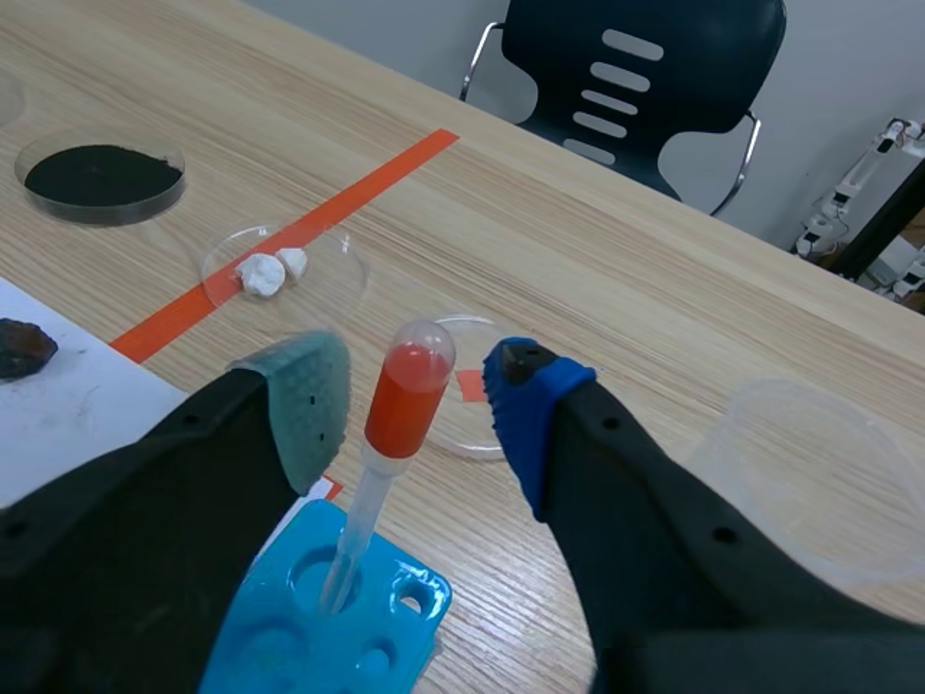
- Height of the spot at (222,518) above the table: 6.2 inches
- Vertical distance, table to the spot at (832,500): 0.0 inches
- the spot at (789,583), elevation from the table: 7.4 inches
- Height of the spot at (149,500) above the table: 6.7 inches
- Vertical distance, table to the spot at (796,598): 7.4 inches
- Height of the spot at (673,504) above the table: 7.1 inches
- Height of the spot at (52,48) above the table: 0.0 inches
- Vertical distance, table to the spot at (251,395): 6.5 inches
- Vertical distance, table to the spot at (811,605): 7.4 inches
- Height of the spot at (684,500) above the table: 7.1 inches
